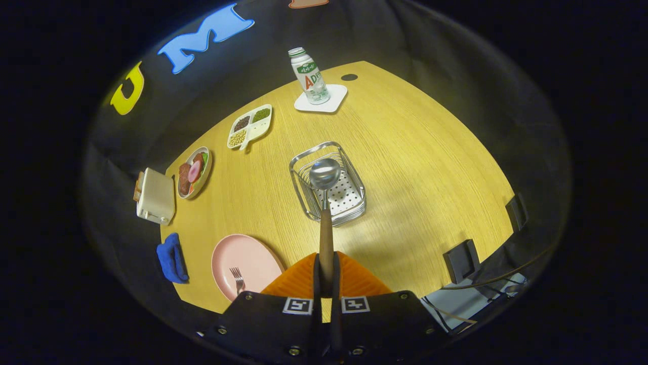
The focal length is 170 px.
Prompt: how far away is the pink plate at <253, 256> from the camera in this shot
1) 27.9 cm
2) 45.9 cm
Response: 1

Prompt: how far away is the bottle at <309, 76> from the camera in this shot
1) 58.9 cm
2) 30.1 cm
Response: 2

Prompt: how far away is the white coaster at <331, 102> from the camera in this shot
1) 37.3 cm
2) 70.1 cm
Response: 1

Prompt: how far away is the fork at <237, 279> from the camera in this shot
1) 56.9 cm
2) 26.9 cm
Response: 2

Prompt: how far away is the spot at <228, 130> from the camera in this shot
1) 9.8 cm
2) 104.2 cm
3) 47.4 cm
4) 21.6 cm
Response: 3

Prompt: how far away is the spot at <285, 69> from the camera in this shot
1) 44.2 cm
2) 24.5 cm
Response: 1

